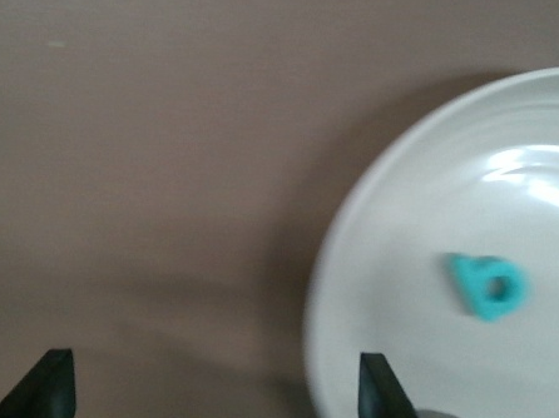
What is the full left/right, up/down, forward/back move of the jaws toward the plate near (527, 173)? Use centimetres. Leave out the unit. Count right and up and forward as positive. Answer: +12.4, +6.1, +4.1
